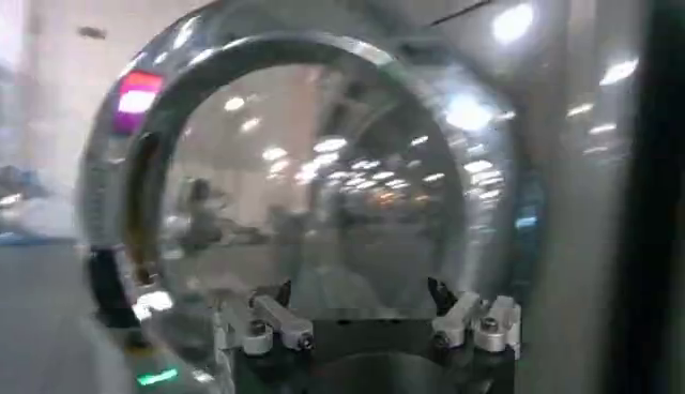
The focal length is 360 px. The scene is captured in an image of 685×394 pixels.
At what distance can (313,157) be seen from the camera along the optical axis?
294 millimetres

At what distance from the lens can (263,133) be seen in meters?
0.302

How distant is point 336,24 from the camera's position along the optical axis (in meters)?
0.240

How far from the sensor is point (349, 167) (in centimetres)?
28.4

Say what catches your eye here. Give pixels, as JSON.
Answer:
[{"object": "door glass", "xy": [322, 205]}]

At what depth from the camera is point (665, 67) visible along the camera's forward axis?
30.9cm
